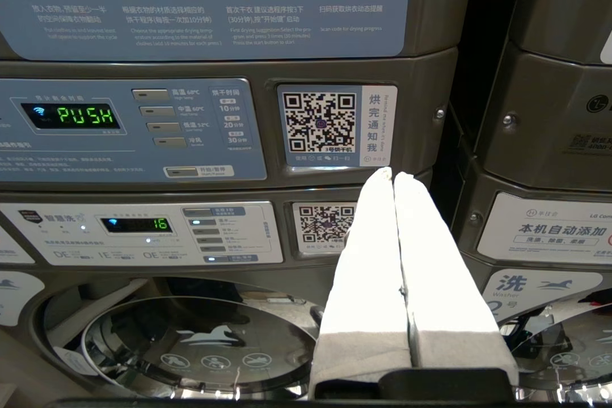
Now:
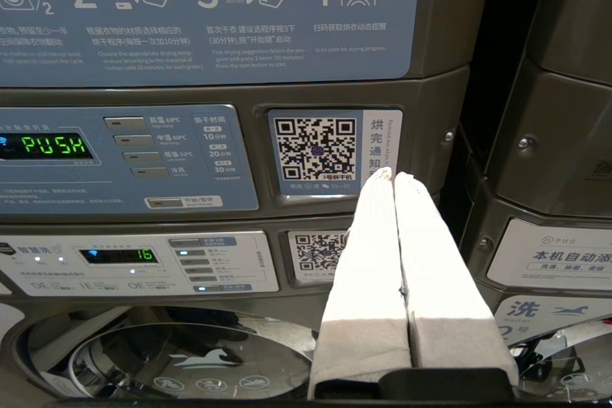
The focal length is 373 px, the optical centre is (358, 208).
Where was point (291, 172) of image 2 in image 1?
[297, 144]
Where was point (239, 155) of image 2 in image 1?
[250, 126]
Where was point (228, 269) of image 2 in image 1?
[237, 240]
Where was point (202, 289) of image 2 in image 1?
[211, 260]
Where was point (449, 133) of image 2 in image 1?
[440, 110]
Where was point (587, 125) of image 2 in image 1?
[563, 101]
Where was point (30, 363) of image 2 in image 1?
[45, 337]
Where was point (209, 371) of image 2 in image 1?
[214, 348]
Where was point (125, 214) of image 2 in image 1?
[145, 183]
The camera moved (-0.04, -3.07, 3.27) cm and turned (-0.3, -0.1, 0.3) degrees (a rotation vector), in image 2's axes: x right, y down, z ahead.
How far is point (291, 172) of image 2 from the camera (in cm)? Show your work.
In image 1: (297, 144)
Lens distortion: small
With the camera's turn undone = (297, 144) rotated by (0.3, 0.1, -0.3) degrees = (297, 142)
Disparity in y = 142 - 172 = -30 px
Pixels from centre = 142 - 208 = -66 px
Depth = (focal length * move down - pixels from centre * move ahead) / disparity = (373 * (-3.07) - (-66) * 3.27) / (-30) = (-1145.11 - (-215.82)) / (-30) = -929.29 / (-30) = 31.0 cm
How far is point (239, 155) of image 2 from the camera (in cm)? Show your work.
In image 1: (250, 126)
Lens distortion: small
With the camera's turn undone = (250, 126) rotated by (0.3, 0.1, -0.3) degrees = (250, 125)
Disparity in y = 125 - 155 = -30 px
Pixels from centre = 125 - 208 = -83 px
Depth = (focal length * move down - pixels from centre * move ahead) / disparity = (373 * (-3.07) - (-83) * 3.27) / (-30) = (-1145.11 - (-271.41)) / (-30) = -873.7 / (-30) = 29.1 cm
